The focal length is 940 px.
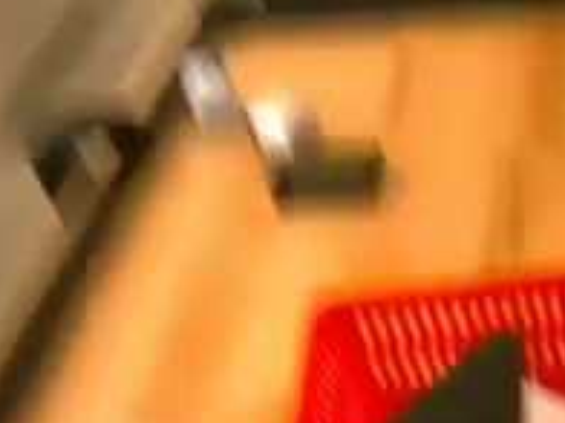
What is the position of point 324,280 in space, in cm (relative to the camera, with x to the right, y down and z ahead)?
(2.3, 3.6, 50.0)

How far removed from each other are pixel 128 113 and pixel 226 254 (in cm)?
13.5

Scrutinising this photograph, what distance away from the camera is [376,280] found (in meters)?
0.488

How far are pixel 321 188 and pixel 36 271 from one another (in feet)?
0.512

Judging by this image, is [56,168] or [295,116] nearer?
[295,116]

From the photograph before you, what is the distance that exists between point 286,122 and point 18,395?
0.667 feet

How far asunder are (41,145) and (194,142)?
8.8 cm

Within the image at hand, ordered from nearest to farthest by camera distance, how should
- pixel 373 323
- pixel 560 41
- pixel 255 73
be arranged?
pixel 373 323
pixel 560 41
pixel 255 73

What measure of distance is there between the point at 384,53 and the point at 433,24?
4.3cm

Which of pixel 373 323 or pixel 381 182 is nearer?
pixel 373 323

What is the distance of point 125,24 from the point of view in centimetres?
245.7

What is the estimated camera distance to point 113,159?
61.0 cm

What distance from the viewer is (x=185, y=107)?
65.2cm

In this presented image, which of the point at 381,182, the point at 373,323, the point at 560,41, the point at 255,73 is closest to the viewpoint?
the point at 373,323

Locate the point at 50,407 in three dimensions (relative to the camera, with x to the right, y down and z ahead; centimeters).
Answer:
(-10.6, 9.4, 49.2)

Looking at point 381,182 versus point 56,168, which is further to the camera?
point 56,168

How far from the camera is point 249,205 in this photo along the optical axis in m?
0.562

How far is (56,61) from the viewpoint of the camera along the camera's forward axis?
7.855 ft

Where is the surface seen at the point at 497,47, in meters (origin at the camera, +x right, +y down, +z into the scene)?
(0.142, -0.110, 0.611)

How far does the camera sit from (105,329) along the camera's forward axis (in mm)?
521

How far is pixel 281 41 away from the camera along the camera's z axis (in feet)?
2.260

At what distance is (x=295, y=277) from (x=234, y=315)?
0.036 meters

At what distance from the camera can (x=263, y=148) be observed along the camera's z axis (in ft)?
1.908
